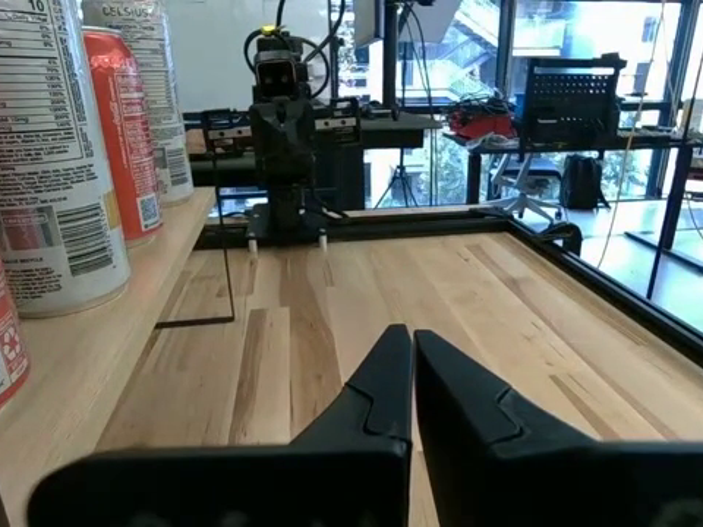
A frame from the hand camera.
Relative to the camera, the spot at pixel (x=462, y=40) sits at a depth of 344 cm.
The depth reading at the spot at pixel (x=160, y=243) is 30 cm.
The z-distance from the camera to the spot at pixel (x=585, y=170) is 379 cm.
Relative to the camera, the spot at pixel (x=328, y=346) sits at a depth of 47 cm.
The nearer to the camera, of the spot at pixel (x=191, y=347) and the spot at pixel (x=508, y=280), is the spot at pixel (x=191, y=347).
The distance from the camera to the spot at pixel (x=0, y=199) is 19 cm.
